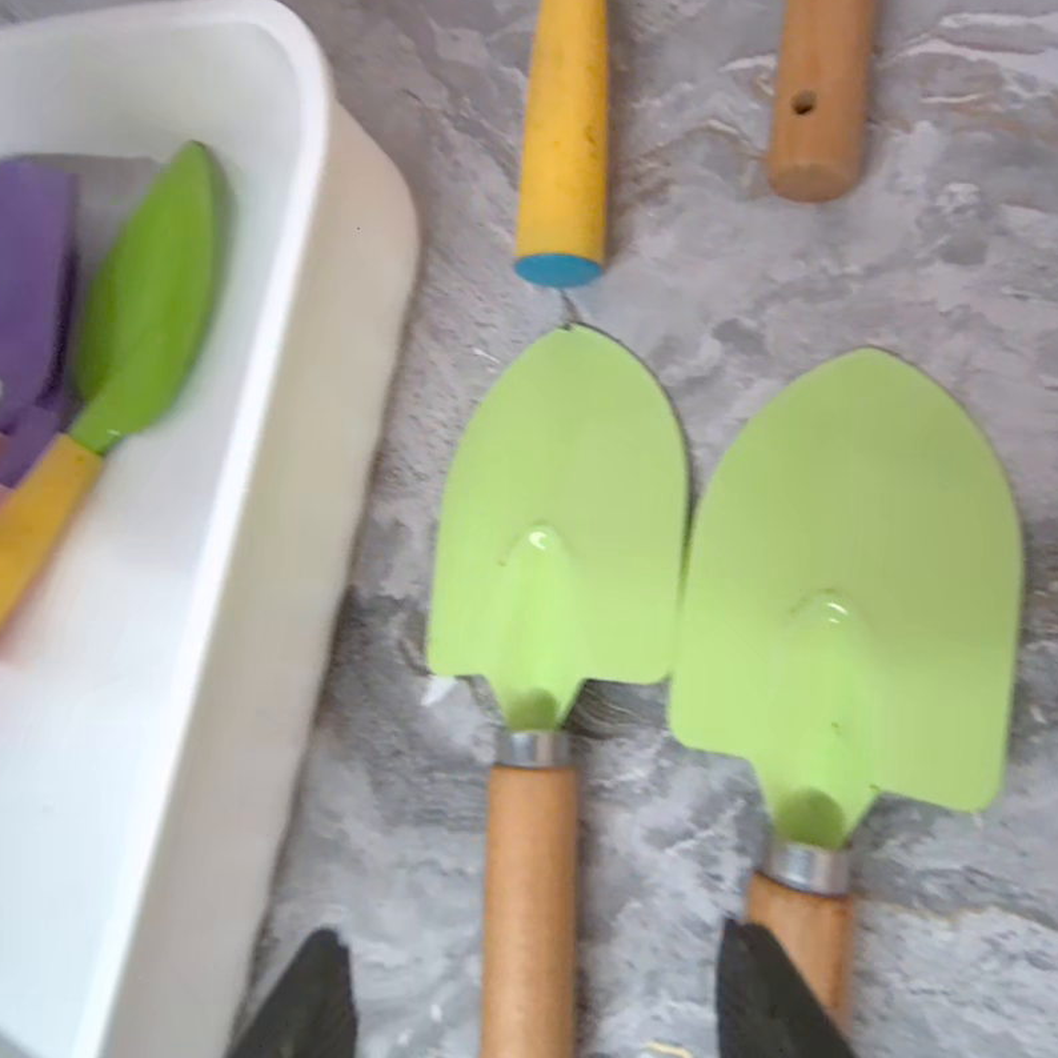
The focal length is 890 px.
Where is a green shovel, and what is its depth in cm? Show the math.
Location: (850, 624)
Endpoints: (676, 665), (1010, 706)
Apparent size = sqrt((1010 - 676)^2 + (706 - 665)^2) = 337 px
True size: about 7.3 cm
Distance = focal length * true size / apparent size = 890 * 7.3 / 337 = 19.3 cm
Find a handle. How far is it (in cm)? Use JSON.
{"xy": [565, 79], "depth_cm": 24.8}
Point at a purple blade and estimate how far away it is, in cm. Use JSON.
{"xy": [24, 263], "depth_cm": 34.2}
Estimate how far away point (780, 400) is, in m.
0.228
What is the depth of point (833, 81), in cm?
21.7
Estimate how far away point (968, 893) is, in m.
0.190
